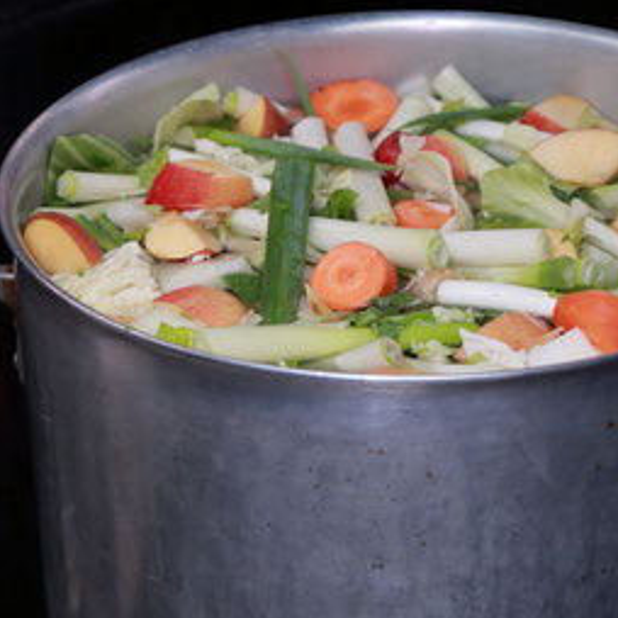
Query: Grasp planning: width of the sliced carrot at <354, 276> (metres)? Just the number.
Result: 0.04
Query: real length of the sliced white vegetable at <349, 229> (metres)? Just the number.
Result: 0.11
